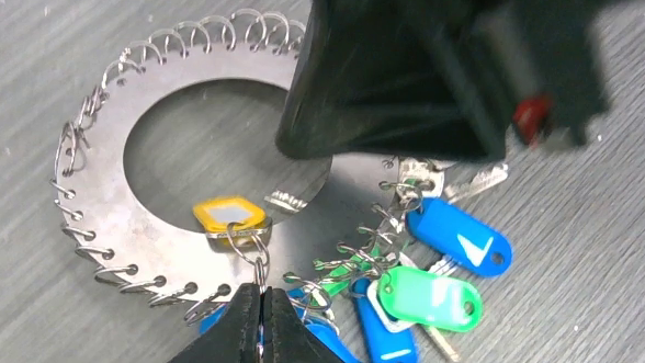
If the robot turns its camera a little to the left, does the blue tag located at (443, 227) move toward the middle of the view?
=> No
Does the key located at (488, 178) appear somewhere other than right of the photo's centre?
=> No
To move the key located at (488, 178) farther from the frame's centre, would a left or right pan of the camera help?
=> Left
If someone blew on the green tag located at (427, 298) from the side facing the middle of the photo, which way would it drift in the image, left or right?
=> Right
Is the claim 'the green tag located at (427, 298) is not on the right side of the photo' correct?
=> No
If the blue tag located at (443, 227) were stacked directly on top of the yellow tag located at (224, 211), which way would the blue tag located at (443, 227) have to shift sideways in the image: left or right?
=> Left
